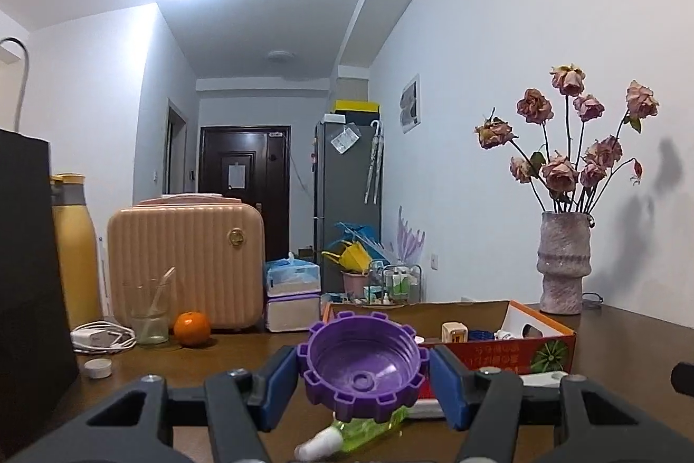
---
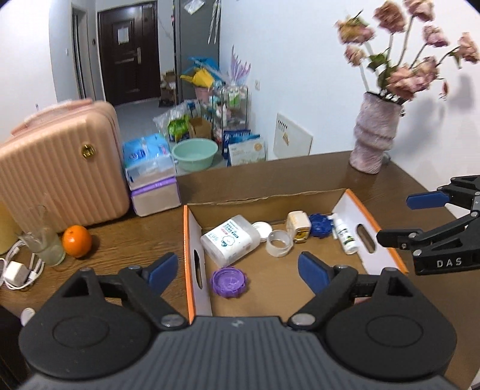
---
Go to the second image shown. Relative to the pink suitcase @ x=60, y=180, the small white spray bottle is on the right in the image.
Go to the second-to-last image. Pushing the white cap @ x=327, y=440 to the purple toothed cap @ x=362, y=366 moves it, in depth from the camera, closer
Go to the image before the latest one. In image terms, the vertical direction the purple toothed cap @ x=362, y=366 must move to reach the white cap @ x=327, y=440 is down.
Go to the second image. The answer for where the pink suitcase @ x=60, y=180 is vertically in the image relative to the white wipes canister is up.
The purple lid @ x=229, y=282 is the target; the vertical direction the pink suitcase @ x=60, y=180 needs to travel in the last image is down.
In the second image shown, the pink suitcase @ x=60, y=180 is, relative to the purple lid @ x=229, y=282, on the left.
